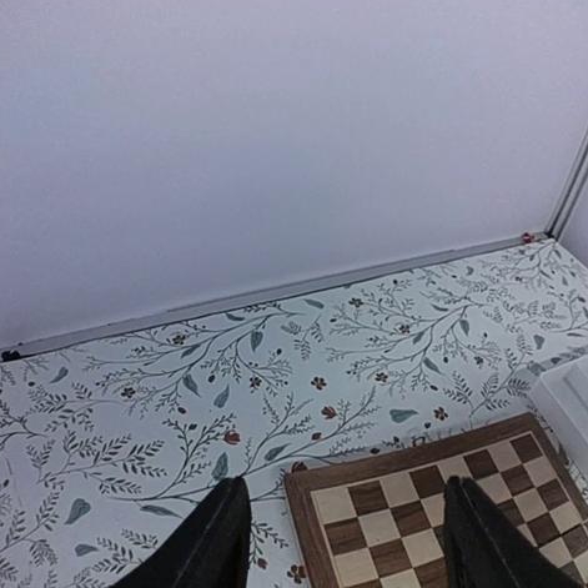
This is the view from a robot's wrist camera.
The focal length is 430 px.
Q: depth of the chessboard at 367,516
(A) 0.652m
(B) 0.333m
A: B
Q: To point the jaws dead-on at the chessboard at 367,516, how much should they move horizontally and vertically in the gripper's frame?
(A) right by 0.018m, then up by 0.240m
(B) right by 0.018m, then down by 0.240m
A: B
